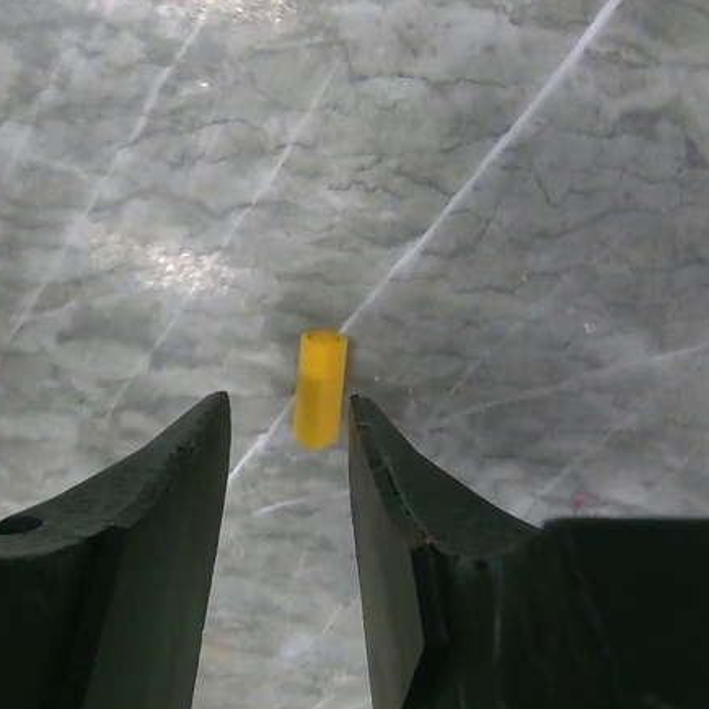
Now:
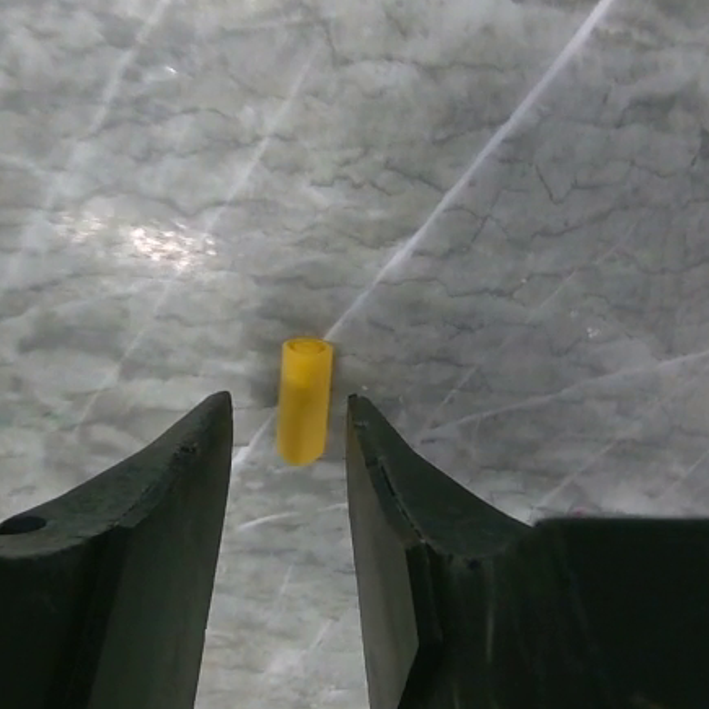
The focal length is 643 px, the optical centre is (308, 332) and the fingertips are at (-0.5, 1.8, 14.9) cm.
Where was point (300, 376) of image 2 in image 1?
[316, 367]
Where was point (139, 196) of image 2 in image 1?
[172, 198]
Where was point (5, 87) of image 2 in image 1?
[56, 99]
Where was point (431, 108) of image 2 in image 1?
[438, 120]
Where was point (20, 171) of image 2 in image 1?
[66, 175]
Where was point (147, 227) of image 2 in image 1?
[179, 227]
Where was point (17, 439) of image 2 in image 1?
[52, 424]
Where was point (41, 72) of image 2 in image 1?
[88, 86]
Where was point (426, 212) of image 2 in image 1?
[434, 215]
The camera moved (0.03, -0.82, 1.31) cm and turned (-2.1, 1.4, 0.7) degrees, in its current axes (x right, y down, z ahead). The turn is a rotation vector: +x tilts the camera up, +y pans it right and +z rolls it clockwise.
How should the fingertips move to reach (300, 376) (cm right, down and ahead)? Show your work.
Match in image 1: (316, 367)
Lens distortion: small
With the camera's turn undone = (316, 367) rotated by (2.1, -1.4, -0.7) degrees = (301, 343)
Disparity in y = 343 − 376 = -33 px
Pixels from centre = 343 − 332 = 11 px
Depth = (focal length × move down − pixels from centre × move ahead) ÷ disparity = (643 × (-0.82) − 11 × 1.31) ÷ (-33) = (-527.26 − 14.41) ÷ (-33) = -541.67 ÷ (-33) = 16.4 cm
Right of the camera = (x − centre x) × depth ÷ focal length = (300 − 308) × 16.4 ÷ 643 = -0.2 cm
Down from the camera = (y − centre y) × depth ÷ focal length = (376 − 332) × 16.4 ÷ 643 = 1.1 cm
Offset = (right, down, depth) − fingertips = (-0.2, 1.1, 16.4) − (-0.5, 1.8, 14.9) = (0.3, -0.7, 1.5) cm
If I closed now, would that point be between the fingertips? maybe
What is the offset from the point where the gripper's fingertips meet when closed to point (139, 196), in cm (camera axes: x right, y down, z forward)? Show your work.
Match in image 1: (172, 198)
Lens distortion: small
With the camera's turn undone = (172, 198) rotated by (2.1, -1.4, -0.7) degrees = (152, 174)
Disparity in y = 174 − 196 = -22 px
Pixels from centre = 174 − 332 = -158 px
Depth = (focal length × move down − pixels from centre × move ahead) ÷ disparity = (643 × (-0.82) − (-158) × 1.31) ÷ (-22) = (-527.26 − (-206.98)) ÷ (-22) = -320.28 ÷ (-22) = 14.6 cm
Right of the camera = (x − centre x) × depth ÷ focal length = (139 − 308) × 14.6 ÷ 643 = -3.8 cm
Down from the camera = (y − centre y) × depth ÷ focal length = (196 − 332) × 14.6 ÷ 643 = -3.1 cm
Offset = (right, down, depth) − fingertips = (-3.8, -3.1, 14.6) − (-0.5, 1.8, 14.9) = (-3.3, -4.9, -0.3) cm
If I closed now, would that point be between the fingertips? no
